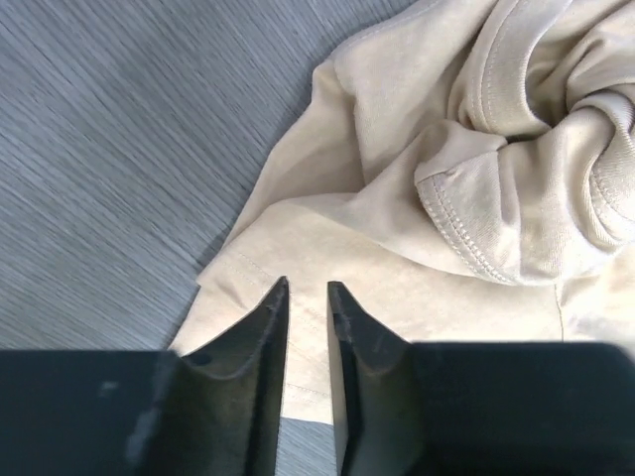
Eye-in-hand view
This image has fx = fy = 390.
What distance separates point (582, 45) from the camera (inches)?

6.2in

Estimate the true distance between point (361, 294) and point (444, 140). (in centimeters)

8.6cm

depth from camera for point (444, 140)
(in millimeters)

164mm

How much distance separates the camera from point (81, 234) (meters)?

0.163m

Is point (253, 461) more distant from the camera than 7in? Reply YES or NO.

NO

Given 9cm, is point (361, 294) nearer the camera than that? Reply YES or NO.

NO

